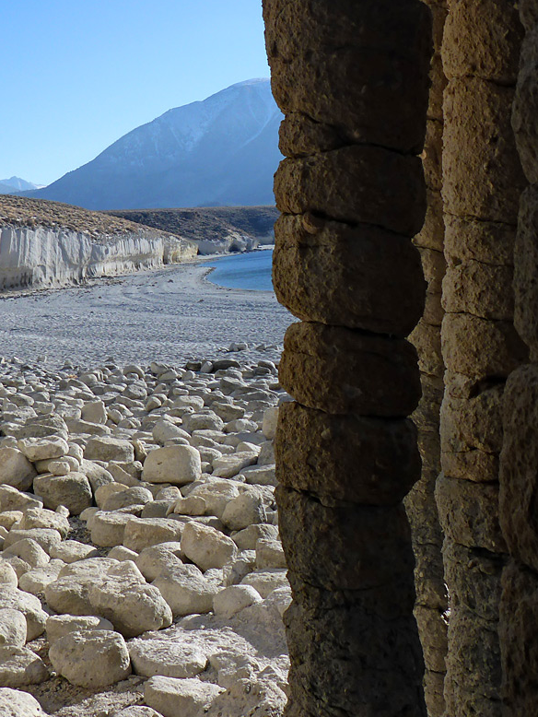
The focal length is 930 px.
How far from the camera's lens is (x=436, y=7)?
4.62m

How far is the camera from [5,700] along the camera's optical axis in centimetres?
425

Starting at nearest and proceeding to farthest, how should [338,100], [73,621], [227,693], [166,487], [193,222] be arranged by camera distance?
1. [338,100]
2. [227,693]
3. [73,621]
4. [166,487]
5. [193,222]

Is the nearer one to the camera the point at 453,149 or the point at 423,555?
the point at 453,149

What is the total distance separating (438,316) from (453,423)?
1225 mm

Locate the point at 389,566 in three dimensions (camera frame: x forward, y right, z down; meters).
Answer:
(2.92, 0.38, 0.66)

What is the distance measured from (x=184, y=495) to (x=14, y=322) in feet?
56.0

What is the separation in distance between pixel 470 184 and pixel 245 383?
9377 millimetres

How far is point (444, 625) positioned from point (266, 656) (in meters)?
0.99

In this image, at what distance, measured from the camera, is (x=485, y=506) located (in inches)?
144

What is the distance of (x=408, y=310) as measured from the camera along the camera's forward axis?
118 inches

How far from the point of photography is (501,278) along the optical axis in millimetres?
3664

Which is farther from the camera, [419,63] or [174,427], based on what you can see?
[174,427]

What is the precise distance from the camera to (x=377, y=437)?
2.93 m

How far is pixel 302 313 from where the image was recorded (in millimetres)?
3007

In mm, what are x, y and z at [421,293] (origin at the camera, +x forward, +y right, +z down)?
(3047, 496, -211)

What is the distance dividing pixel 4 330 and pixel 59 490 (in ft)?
49.4

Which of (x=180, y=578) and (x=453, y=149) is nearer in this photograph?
(x=453, y=149)

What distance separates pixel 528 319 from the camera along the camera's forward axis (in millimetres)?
1964

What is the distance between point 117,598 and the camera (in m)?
5.34

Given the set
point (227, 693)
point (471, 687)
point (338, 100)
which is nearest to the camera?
point (338, 100)

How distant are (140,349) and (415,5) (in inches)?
610

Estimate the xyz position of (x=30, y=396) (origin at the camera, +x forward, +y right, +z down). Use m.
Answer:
(12.50, -3.25, 0.52)
